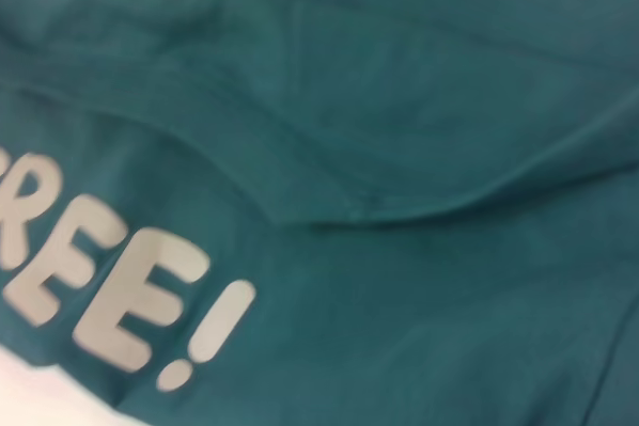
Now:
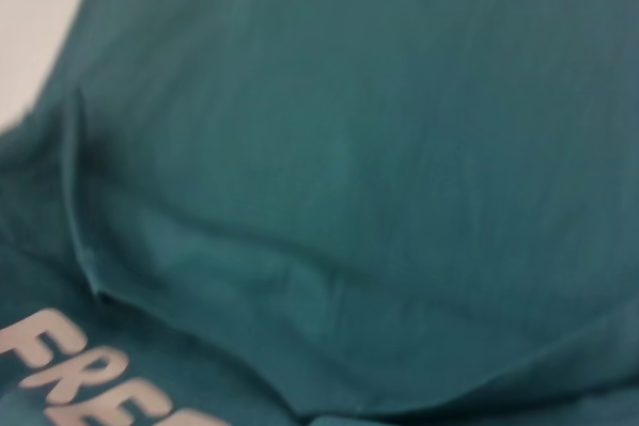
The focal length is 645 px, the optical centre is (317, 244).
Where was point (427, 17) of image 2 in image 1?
out of view
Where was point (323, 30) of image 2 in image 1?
out of view
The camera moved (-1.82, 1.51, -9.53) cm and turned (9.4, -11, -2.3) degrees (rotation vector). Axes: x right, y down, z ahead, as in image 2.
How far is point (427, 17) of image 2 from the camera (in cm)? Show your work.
In image 1: out of view, so can't triangulate
Depth by eye ≈ 40.1 cm
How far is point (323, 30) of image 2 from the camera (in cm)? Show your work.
In image 1: out of view, so can't triangulate
Depth by eye ≈ 43.8 cm
